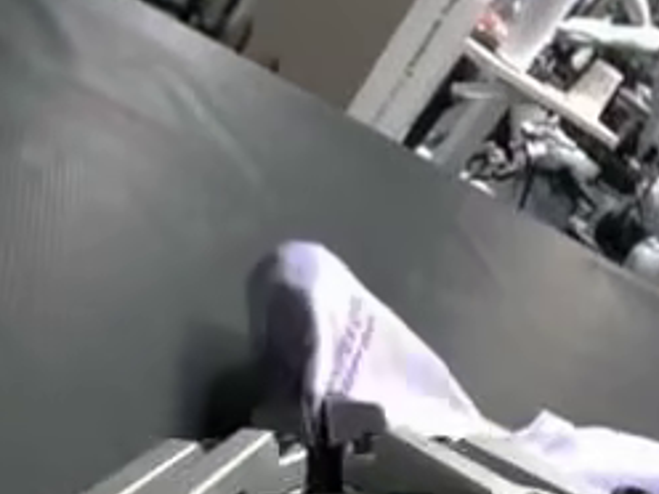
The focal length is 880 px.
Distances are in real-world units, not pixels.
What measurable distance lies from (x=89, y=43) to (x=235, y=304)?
7.36 inches

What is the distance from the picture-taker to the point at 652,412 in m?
0.48

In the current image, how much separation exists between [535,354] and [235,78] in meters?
0.23

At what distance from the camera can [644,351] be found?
1.850ft

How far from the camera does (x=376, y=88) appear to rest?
1367 millimetres

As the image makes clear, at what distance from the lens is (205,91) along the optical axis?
0.47 meters

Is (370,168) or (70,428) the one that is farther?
(370,168)

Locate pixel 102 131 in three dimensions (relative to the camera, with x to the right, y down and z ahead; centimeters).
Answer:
(-9.4, -4.8, 35.4)

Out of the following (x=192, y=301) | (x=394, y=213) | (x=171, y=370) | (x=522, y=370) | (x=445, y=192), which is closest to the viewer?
(x=171, y=370)

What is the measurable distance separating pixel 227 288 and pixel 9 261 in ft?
0.28

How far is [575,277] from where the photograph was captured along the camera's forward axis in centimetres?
61.1

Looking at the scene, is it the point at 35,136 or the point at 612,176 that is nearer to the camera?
the point at 35,136

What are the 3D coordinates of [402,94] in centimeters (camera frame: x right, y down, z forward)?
(11.4, -24.3, 138.6)

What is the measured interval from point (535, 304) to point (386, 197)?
10.5 cm

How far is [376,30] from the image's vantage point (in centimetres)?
137.8

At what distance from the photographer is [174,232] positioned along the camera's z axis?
0.32m

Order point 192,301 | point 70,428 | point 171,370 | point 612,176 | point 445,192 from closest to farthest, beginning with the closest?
point 70,428 < point 171,370 < point 192,301 < point 445,192 < point 612,176

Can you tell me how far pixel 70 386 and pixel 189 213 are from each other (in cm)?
12.9

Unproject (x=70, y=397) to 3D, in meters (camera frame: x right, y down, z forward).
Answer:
(-0.066, 0.038, 0.220)

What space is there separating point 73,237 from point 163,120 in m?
0.14

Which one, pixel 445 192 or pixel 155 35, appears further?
pixel 445 192

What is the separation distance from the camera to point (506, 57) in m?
1.53

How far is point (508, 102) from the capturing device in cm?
164.7
